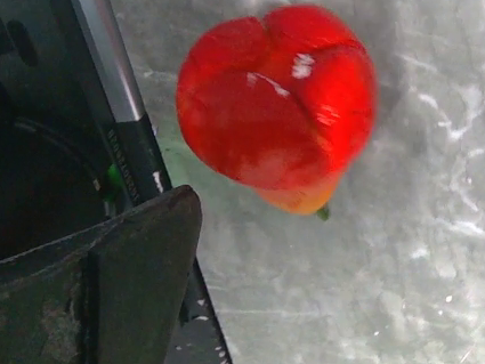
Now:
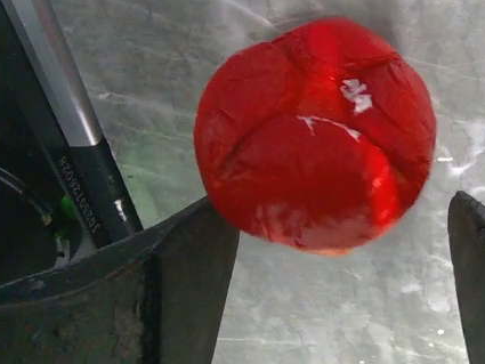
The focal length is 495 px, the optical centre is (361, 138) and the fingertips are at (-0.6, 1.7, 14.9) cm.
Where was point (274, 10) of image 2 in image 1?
out of view
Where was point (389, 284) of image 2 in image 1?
[400, 250]
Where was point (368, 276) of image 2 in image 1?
[379, 242]
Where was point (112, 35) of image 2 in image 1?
[157, 19]
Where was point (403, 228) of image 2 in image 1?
[409, 193]
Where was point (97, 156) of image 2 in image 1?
[139, 131]
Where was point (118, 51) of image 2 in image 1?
[161, 33]
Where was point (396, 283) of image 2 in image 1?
[406, 249]
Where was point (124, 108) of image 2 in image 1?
[165, 85]
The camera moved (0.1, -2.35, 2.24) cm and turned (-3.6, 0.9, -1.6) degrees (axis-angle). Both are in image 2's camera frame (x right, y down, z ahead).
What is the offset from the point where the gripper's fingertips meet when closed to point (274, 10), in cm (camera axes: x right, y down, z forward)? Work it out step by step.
Match in image 1: out of view, so can't triangulate
Estimated depth ≈ 13.8 cm
Right of the camera = (x − centre x) × depth / focal length = (274 − 361) × 13.8 / 495 = -2.4 cm
Down from the camera = (y − centre y) × depth / focal length = (10 − 138) × 13.8 / 495 = -3.6 cm
From the fingertips = (right, down, depth) − fingertips = (-2.4, -3.6, 13.8) − (-0.6, 1.7, 14.9) = (-1.8, -5.3, -1.1) cm
Between the fingers? no
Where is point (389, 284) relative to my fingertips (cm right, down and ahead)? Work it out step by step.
Match in image 1: (400, 250)
Lens distortion: small
Corrected for the turn = (400, 250) rotated by (3.6, -0.9, 1.6) degrees = (389, 219)
Disparity in y = 219 − 284 = -65 px
Pixels from centre = 219 − 138 = 81 px
Depth = (focal length × move down − pixels from centre × move ahead) / disparity = (495 × (-2.35) − 81 × 2.24) / (-65) = (-1163.25 − 181.44) / (-65) = -1344.69 / (-65) = 20.7 cm
Right of the camera = (x − centre x) × depth / focal length = (389 − 361) × 20.7 / 495 = 1.2 cm
Down from the camera = (y − centre y) × depth / focal length = (284 − 138) × 20.7 / 495 = 6.1 cm
From the fingertips = (right, down, depth) − fingertips = (1.2, 6.1, 20.7) − (-0.6, 1.7, 14.9) = (1.8, 4.4, 5.8) cm
Between the fingers? no
